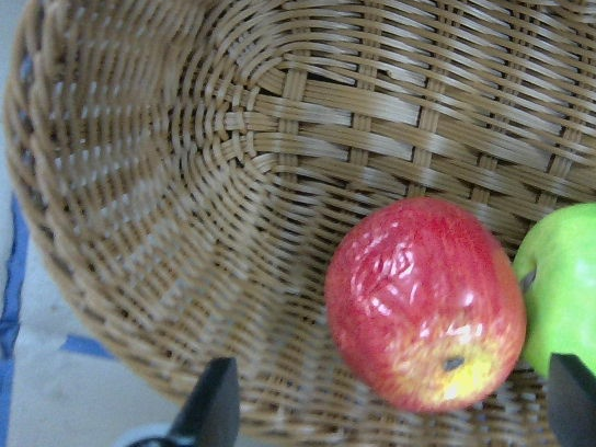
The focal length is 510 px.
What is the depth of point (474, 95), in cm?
23.5
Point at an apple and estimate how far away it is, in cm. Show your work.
Pixel: (442, 329)
Endpoints: (379, 210), (470, 403)
Apparent size = √((470 - 379)² + (403 - 210)²) = 213 px
Real size ≈ 8.0 cm
Depth = focal length · real size / apparent size = 510 · 8.0 / 213 = 19.2 cm
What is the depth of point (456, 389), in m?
0.184
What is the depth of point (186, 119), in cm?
23.2
